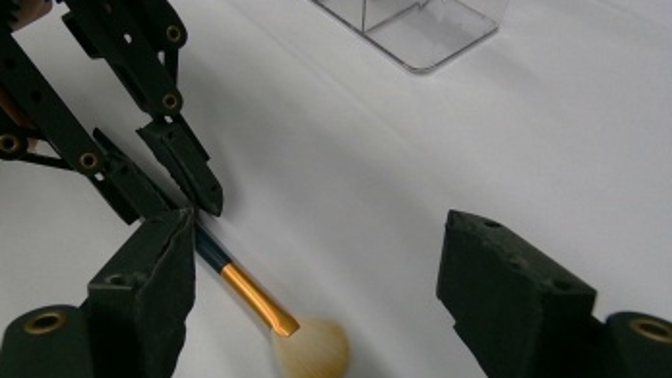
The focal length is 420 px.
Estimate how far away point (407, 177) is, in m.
0.18
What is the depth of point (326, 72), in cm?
21.7
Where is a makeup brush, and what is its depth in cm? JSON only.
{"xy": [308, 340], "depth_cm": 14.1}
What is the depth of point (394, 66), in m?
0.21
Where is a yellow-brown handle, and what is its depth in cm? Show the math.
Location: (275, 316)
Edges: (226, 266), (292, 332)
Apparent size = √((292 − 226)² + (332 − 266)²) = 93 px
True size ≈ 3.4 cm
Depth = focal length × true size / apparent size = 420 × 3.4 / 93 = 15.4 cm
